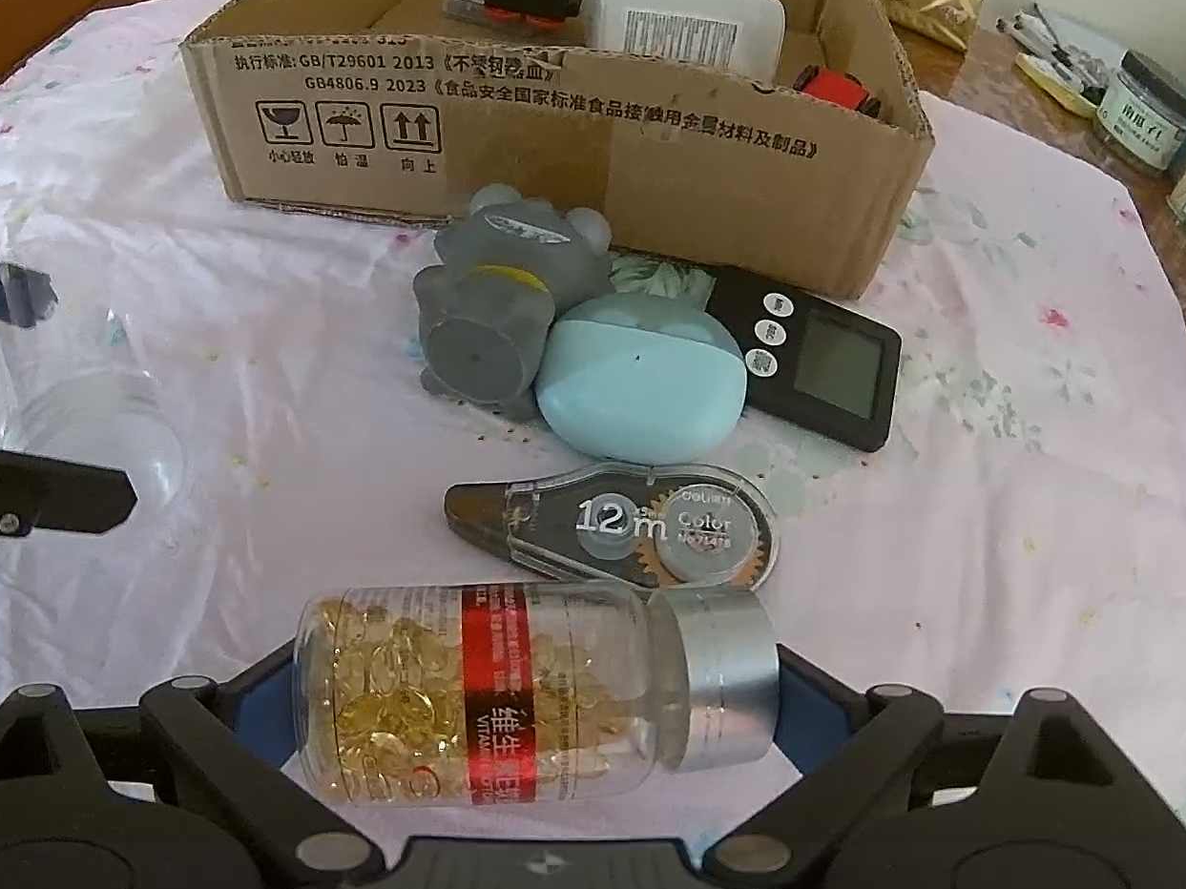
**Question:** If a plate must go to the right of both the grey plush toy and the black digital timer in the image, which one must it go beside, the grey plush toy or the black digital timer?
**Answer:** The black digital timer

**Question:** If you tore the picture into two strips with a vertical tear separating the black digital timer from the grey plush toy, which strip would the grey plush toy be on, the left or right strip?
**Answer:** Left

